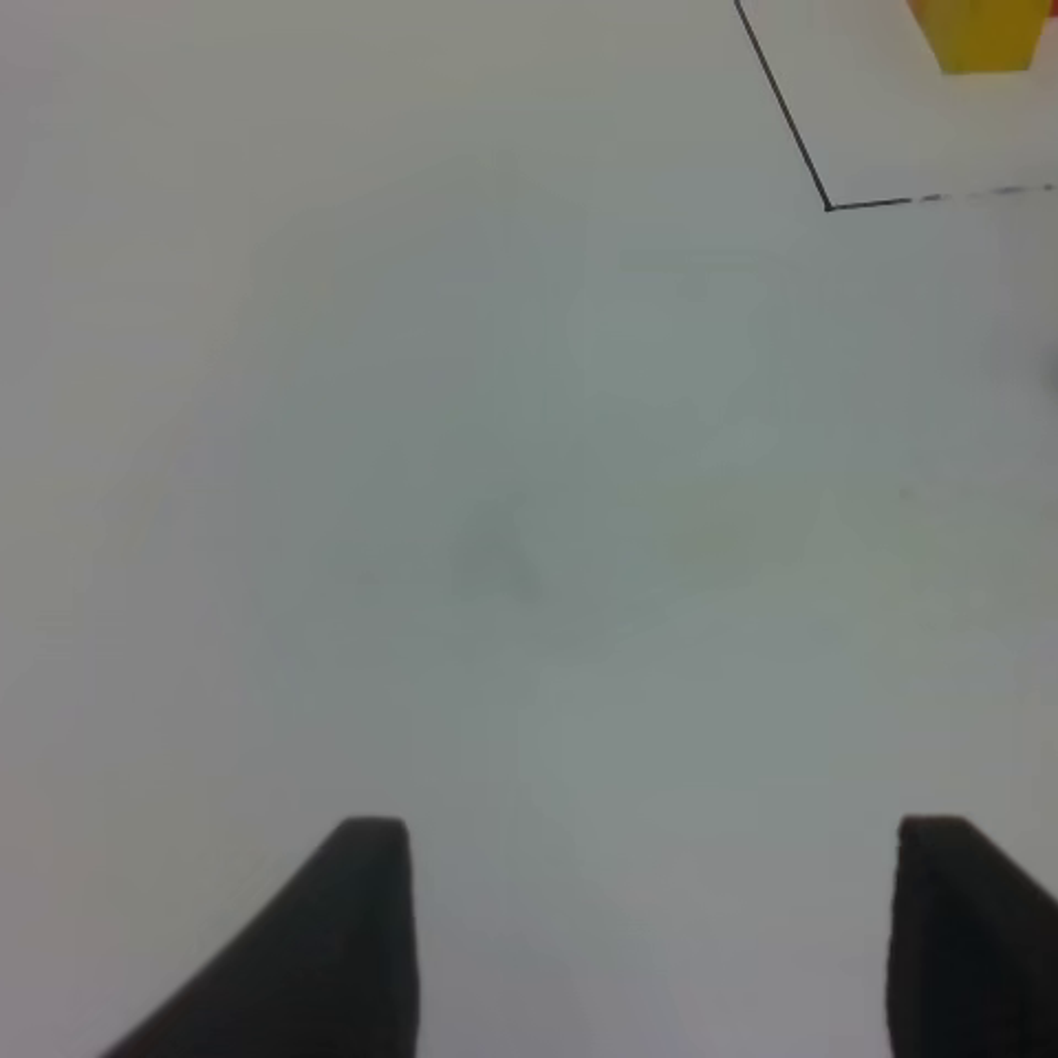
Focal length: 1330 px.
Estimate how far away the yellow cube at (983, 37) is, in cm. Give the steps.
Real size: about 5.0 cm
Endpoints: (926, 37), (1039, 37)
Apparent size = 1039 - 926 = 113 px
Depth = focal length * real size / apparent size = 1330 * 5.0 / 113 = 58.8 cm
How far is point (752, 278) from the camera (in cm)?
52.3
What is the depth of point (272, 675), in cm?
40.3
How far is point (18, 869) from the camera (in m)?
0.36
